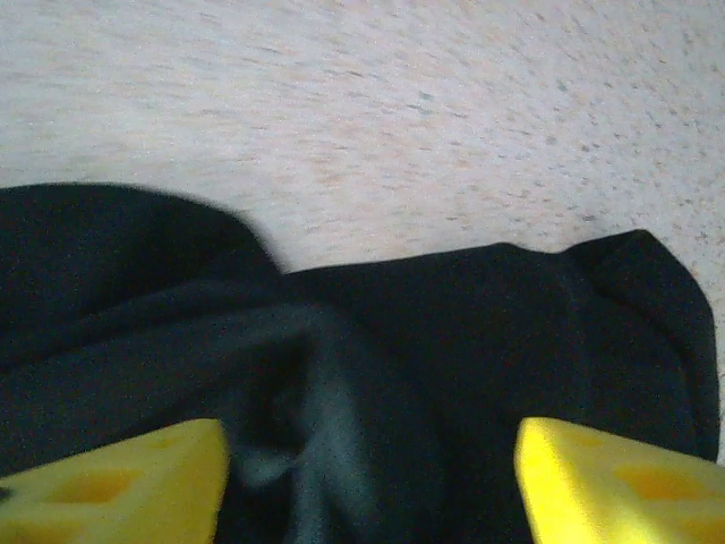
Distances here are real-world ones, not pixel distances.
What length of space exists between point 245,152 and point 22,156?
0.10 m

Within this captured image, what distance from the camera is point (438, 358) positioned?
0.18m

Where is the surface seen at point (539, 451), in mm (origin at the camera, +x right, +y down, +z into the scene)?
(33, 33, 83)

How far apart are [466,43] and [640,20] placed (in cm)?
10.8

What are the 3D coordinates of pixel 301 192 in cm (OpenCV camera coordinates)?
(-3.1, -4.2, 21.9)

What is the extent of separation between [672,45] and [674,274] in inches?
5.81

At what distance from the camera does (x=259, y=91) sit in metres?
0.22

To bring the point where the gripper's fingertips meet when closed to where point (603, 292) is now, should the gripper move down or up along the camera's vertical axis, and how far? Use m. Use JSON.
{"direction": "up", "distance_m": 0.027}

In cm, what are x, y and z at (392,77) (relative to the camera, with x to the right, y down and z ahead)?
(1.5, -10.4, 23.1)

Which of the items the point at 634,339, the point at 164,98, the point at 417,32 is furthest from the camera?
the point at 417,32

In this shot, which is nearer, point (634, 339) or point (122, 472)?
point (122, 472)

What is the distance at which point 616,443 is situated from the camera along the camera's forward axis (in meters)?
0.08

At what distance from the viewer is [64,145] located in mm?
207

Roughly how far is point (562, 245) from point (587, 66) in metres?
0.10

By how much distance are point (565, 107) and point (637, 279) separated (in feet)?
0.34

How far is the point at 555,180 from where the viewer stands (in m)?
0.24

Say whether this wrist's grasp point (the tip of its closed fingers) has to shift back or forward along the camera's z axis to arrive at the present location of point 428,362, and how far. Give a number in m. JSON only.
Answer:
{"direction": "forward", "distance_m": 0.086}

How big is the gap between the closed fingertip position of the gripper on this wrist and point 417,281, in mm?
113

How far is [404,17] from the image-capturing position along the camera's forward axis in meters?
0.24

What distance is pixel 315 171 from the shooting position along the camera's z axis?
221 millimetres

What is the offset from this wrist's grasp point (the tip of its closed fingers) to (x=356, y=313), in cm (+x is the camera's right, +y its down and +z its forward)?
(-0.5, -1.8, 10.2)

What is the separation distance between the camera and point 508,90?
0.24 metres

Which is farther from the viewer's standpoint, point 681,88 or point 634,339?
point 681,88

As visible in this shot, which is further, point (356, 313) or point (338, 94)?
point (338, 94)

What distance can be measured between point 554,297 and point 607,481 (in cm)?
13.1

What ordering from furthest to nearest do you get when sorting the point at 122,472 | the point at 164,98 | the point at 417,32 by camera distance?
the point at 417,32 → the point at 164,98 → the point at 122,472

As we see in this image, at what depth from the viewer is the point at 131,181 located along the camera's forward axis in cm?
20.9
